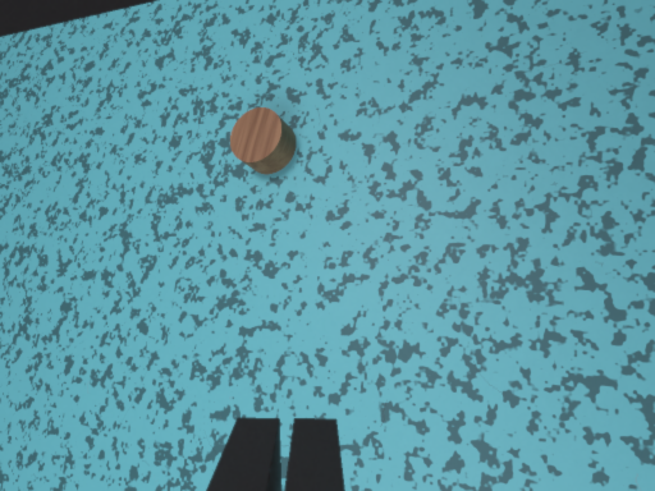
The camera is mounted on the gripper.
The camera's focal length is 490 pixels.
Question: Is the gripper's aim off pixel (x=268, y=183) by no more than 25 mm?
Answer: nope

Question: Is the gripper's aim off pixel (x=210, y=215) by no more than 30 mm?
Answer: nope

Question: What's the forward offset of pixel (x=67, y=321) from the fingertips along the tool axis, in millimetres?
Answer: 270 mm

